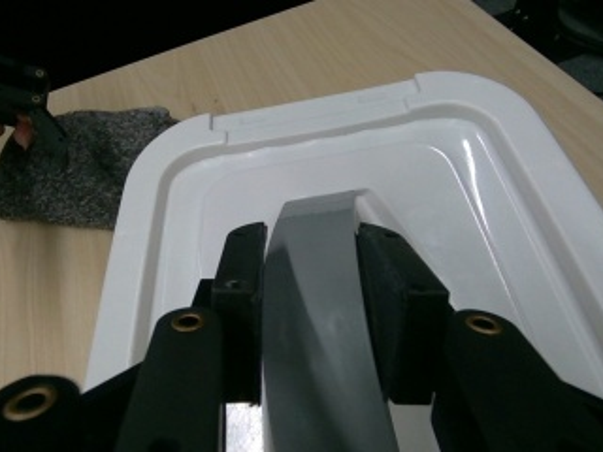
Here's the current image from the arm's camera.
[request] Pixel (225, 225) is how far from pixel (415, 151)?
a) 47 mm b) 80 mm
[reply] b
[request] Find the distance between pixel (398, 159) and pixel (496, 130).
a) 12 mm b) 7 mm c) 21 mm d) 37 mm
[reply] d
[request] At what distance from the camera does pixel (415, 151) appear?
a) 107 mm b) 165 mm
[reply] b
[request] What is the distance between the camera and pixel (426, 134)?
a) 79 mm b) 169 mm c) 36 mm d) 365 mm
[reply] b
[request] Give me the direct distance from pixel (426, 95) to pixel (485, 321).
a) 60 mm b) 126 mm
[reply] b
